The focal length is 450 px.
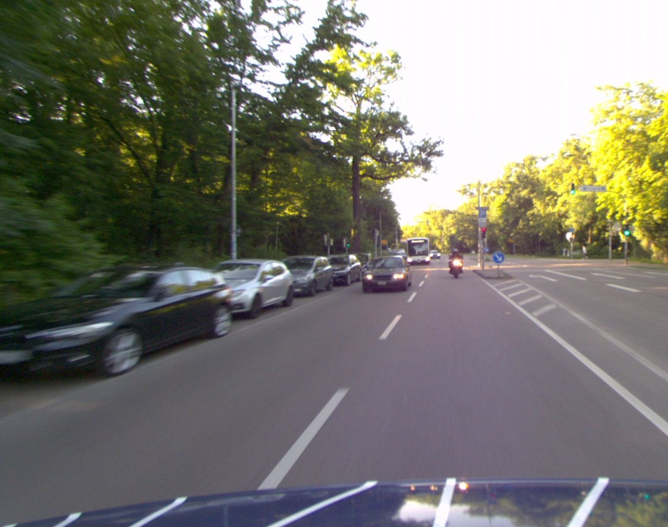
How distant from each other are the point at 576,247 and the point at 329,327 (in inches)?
2015

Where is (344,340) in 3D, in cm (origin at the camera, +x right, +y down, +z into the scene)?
(32, 148, 894)

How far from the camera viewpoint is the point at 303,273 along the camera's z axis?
56.2 ft

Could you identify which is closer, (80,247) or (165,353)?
(165,353)

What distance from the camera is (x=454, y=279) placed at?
76.6 ft

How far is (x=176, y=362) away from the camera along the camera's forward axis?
8.27 meters

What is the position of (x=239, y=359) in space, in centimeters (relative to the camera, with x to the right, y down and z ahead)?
(-140, 157, 807)

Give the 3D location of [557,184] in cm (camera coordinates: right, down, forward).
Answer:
(3088, -1097, 5645)

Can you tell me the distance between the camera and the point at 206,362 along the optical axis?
8.05 meters

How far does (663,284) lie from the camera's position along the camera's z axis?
13.9 metres

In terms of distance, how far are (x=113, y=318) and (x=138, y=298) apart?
2504 mm

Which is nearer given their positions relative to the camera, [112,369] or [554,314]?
[112,369]

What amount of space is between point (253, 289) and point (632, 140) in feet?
112

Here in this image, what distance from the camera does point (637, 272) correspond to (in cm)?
2025

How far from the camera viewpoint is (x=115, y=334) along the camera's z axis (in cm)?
689

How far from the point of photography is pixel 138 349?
24.2 ft

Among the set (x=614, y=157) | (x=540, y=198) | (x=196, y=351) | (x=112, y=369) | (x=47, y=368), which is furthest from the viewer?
(x=540, y=198)

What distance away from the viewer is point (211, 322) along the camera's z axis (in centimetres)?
927

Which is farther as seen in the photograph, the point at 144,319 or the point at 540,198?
the point at 540,198

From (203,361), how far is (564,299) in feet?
31.5

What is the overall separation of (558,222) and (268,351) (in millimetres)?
60368

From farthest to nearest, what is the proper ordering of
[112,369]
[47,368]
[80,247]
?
[80,247]
[112,369]
[47,368]

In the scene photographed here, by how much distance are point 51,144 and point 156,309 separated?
15.9 m
